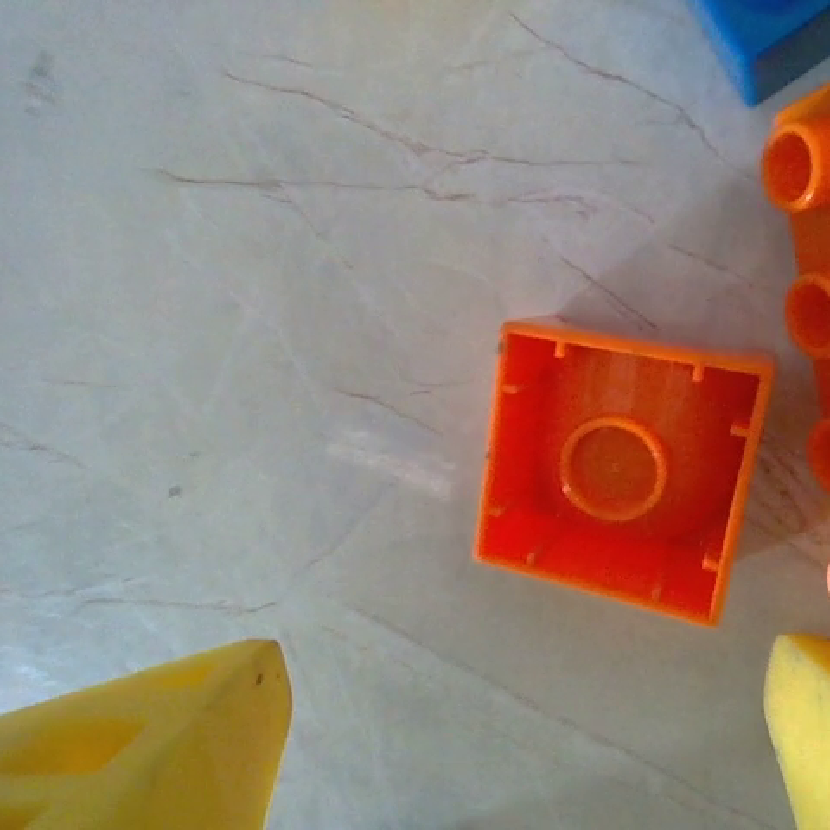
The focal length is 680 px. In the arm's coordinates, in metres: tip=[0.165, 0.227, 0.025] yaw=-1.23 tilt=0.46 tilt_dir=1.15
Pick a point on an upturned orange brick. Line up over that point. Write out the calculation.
Upturned orange brick: at (623, 471)
Going straight down, the gripper lands at: (557, 625)
Gap right in the image ~ 0.014 m
Gap up in the image ~ 0.029 m
Image right, in the arm's axes = (cos(yaw), sin(yaw)) = (cos(-1.23), sin(-1.23)) = (0.334, -0.942)
Image up, in the arm's axes = (-sin(yaw), cos(yaw)) = (0.942, 0.334)
Move = gap right * image right + gap up * image up = 0.014 * (0.334, -0.942) + 0.029 * (0.942, 0.334) = (0.032, -0.004) m
New position = tip + move = (0.165, 0.227) + (0.032, -0.004) = (0.197, 0.223) m
Length of the move = sqrt(0.032**2 + (-0.004)**2) = 0.032 m
Lined up already (within 0.02 m)? 0.032 >= 0.02, so no
